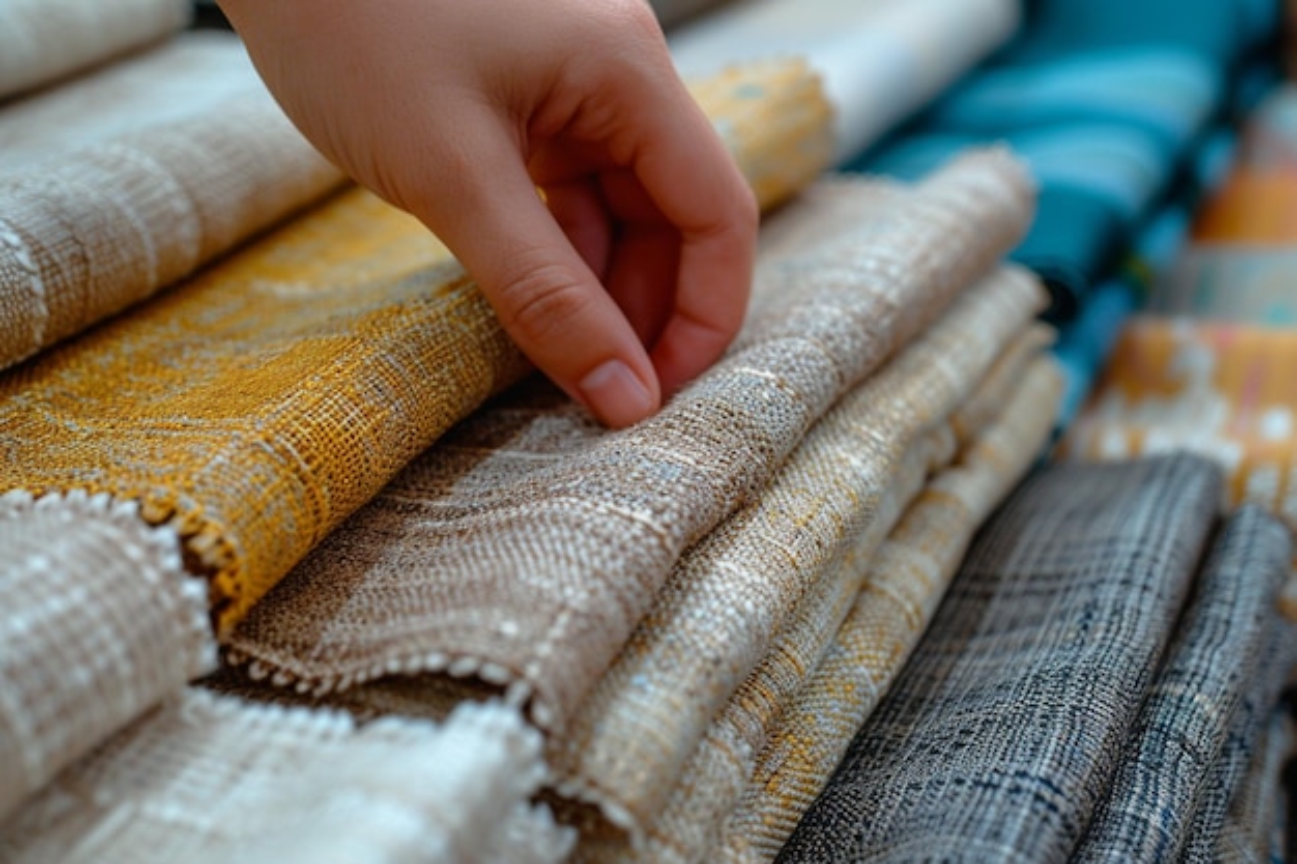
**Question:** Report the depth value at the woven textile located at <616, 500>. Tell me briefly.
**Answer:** Roughly 36.6 cm.

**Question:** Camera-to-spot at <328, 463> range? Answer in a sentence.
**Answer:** The spot at <328, 463> sits about 37.4 cm away.

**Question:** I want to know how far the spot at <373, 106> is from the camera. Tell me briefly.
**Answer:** Maybe 38.9 cm.

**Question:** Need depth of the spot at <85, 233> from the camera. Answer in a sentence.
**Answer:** I'd say 42.1 cm.

